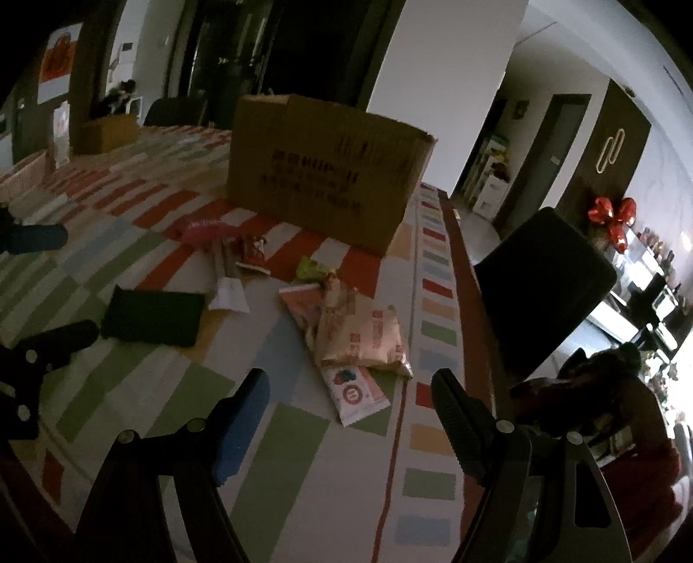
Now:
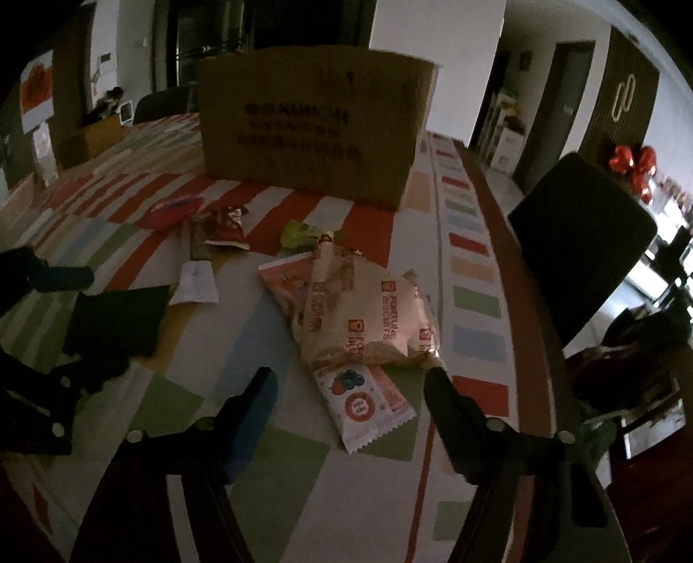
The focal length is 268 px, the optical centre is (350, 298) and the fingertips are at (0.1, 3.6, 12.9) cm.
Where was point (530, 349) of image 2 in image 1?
[478, 371]
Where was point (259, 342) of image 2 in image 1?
[278, 345]
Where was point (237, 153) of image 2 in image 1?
[258, 189]
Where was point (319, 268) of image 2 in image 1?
[331, 297]
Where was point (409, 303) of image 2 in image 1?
[390, 327]
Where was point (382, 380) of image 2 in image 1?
[368, 378]
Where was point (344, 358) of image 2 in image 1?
[345, 359]
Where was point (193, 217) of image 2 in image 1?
[223, 240]
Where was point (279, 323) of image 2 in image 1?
[294, 333]
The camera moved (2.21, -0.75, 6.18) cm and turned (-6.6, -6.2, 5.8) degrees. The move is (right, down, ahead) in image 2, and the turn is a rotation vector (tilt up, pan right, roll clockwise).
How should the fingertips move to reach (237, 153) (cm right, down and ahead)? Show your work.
In image 1: (258, 189)
Lens distortion: too large to triangulate
Depth by eye ≈ 23.6 cm
Right of the camera ≈ -12.1 cm
Down from the camera ≈ -15.4 cm
Offset = (right, down, depth) − fingertips = (-12.1, -15.4, 23.6) − (0.1, 3.6, 12.9) = (-12.2, -19.0, 10.7) cm
Between the fingers? no
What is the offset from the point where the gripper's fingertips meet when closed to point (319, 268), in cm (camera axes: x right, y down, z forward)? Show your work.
In image 1: (331, 297)
Lens distortion: small
Corrected for the turn = (331, 297) rotated by (6.6, 6.2, -5.8) degrees = (358, 266)
Shift in x = 358 − 319 = 39 px
Pixels from centre = 358 − 350 = 8 px
Depth = (focal length × move right − pixels from centre × move ahead) ÷ shift = (268 × 2.21 − 8 × 6.18) ÷ 39 = (592.28 − 49.44) ÷ 39 = 542.84 ÷ 39 = 13.9 cm
Right of the camera = (x − centre x) × depth ÷ focal length = (319 − 350) × 13.9 ÷ 268 = -1.6 cm
Down from the camera = (y − centre y) × depth ÷ focal length = (268 − 298) × 13.9 ÷ 268 = -1.6 cm
Offset = (right, down, depth) − fingertips = (-1.6, -1.6, 13.9) − (0.1, 3.6, 12.9) = (-1.7, -5.2, 1.0) cm
Between the fingers? no
